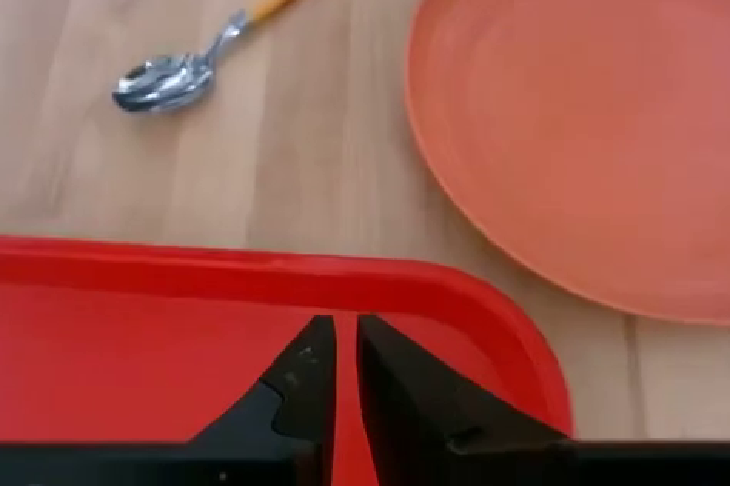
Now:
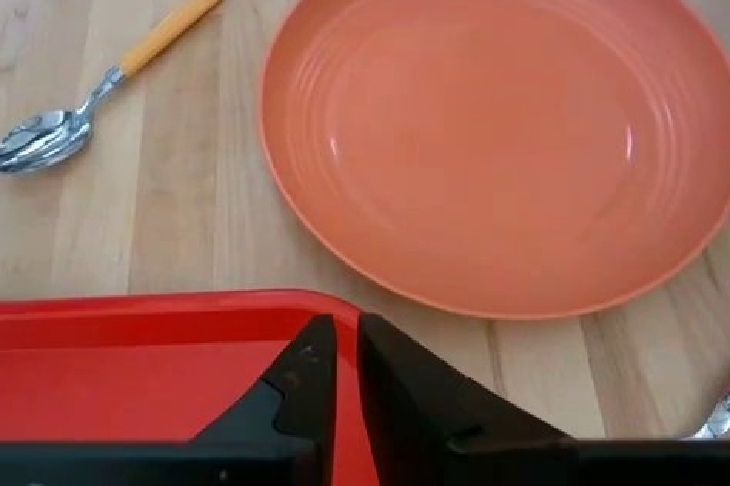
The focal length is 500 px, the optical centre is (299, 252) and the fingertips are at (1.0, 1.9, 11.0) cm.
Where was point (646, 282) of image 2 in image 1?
out of view
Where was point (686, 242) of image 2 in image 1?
out of view
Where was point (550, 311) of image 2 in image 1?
[694, 316]
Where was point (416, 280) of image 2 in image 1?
[552, 261]
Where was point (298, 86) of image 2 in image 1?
[438, 52]
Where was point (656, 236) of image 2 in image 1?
out of view
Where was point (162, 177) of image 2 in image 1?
[286, 130]
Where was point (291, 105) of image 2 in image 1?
[431, 72]
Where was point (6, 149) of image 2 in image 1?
[127, 88]
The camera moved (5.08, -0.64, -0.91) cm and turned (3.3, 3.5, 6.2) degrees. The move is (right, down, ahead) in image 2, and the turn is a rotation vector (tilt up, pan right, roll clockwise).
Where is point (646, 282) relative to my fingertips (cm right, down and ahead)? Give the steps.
In image 1: out of view, so can't triangulate
Estimated depth ≈ 22.9 cm
Right of the camera ≈ 16.1 cm
Down from the camera ≈ 1.4 cm
Offset = (right, down, depth) - fingertips = (16.1, 1.4, 22.9) - (1.0, 1.9, 11.0) = (15.1, -0.5, 11.9) cm
Between the fingers? no
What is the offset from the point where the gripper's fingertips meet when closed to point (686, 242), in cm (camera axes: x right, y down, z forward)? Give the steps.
In image 1: out of view, so can't triangulate
Estimated depth ≈ 23.8 cm
Right of the camera ≈ 18.7 cm
Down from the camera ≈ -0.5 cm
Offset = (right, down, depth) - fingertips = (18.7, -0.5, 23.8) - (1.0, 1.9, 11.0) = (17.7, -2.4, 12.8) cm
Between the fingers? no
